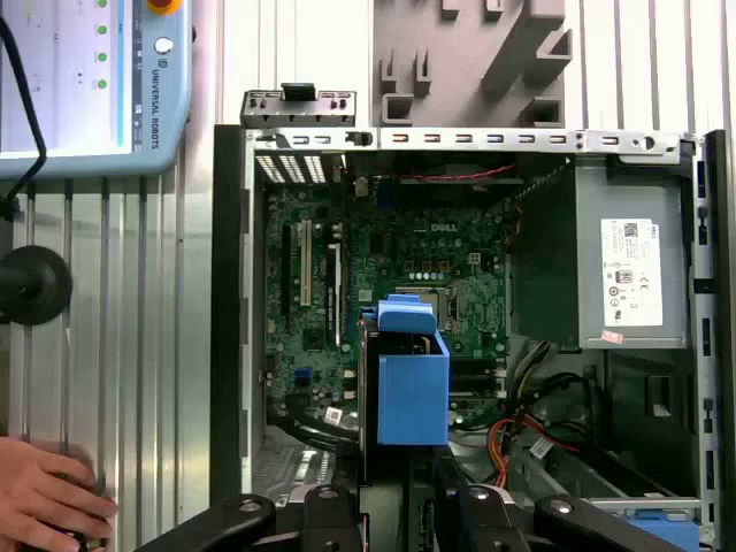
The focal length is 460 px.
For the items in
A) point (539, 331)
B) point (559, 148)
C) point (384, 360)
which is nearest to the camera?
point (384, 360)

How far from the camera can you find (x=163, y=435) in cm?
47.9

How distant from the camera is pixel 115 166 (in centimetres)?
46.2

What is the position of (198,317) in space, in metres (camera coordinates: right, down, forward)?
(-0.183, 0.039, 0.488)

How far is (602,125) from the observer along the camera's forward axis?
492 mm

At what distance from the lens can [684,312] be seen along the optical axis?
1.086 feet

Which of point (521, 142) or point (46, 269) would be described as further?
point (46, 269)

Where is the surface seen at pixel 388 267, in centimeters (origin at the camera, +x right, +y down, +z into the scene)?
(2.0, -1.5, 47.3)

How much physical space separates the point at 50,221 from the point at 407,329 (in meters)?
0.507

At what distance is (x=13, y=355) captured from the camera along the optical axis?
1.557 feet

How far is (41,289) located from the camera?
0.472 meters

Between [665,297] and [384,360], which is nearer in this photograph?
[384,360]

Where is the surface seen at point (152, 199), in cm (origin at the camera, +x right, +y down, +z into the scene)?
(-23.2, -8.8, 48.5)

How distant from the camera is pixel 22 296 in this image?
0.452 meters

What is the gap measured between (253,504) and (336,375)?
362 millimetres

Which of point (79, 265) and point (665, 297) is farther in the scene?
point (79, 265)

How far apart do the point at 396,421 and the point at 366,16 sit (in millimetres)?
483

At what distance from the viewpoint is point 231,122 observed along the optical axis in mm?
477

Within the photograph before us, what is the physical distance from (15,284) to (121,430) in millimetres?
180

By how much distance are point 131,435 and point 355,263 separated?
0.984 feet

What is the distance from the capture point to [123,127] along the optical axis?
46.2cm

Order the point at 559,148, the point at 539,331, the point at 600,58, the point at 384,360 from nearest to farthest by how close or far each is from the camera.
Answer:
the point at 384,360, the point at 559,148, the point at 539,331, the point at 600,58

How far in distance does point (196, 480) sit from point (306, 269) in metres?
0.250
